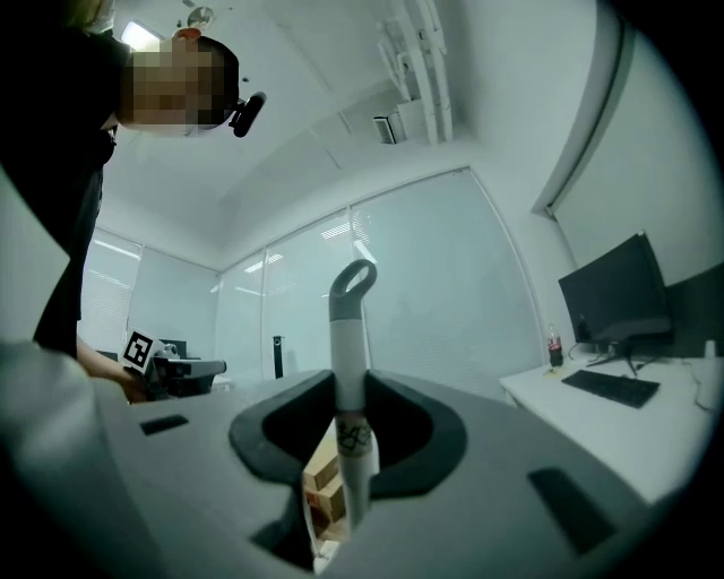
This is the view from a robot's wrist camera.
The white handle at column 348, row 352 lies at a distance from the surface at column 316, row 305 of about 4 feet.
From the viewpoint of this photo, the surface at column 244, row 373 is 5 feet away.
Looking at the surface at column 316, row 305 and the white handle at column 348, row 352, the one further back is the surface at column 316, row 305.
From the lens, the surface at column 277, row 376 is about 4 feet away.
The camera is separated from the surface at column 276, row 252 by 6 feet.
